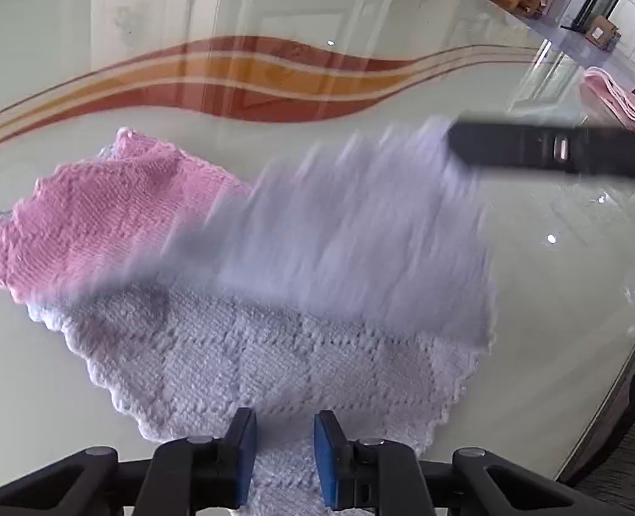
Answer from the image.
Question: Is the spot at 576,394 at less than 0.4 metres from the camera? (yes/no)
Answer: Yes

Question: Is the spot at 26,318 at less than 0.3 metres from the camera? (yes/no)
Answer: Yes

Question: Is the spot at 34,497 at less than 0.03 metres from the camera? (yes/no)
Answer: No

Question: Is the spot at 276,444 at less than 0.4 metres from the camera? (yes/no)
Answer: Yes

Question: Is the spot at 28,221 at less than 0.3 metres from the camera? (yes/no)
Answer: Yes

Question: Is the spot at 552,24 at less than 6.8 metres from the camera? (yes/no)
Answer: Yes

